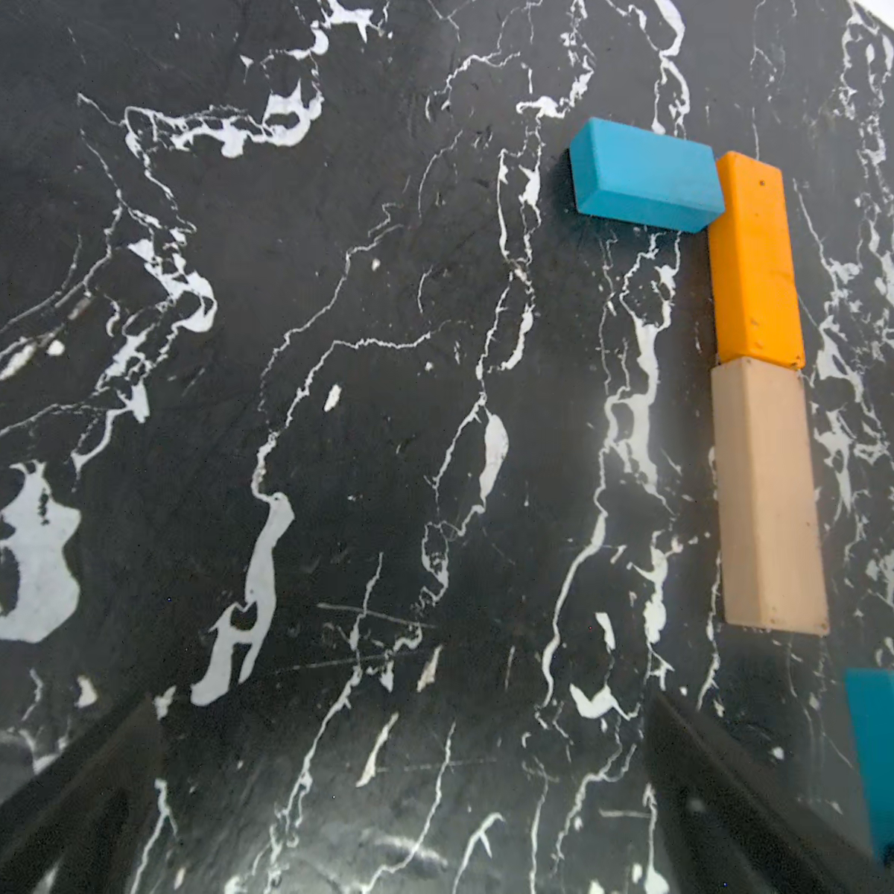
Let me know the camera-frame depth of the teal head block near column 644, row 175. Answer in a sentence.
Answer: The distance between the lens and the teal head block near column 644, row 175 is 19.1 cm.
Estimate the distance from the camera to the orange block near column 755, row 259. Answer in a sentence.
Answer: Seen from the camera, the orange block near column 755, row 259 lies at a depth of 20.0 cm.
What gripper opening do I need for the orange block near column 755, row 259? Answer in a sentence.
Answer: Side to side, the width of the orange block near column 755, row 259 is about 3.3 cm.
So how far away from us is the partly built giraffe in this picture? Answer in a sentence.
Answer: Along the camera's viewing axis, the partly built giraffe is 18.5 cm out.
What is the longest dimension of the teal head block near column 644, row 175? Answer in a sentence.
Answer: The estimate for the length of the teal head block near column 644, row 175 is 6.3 cm.
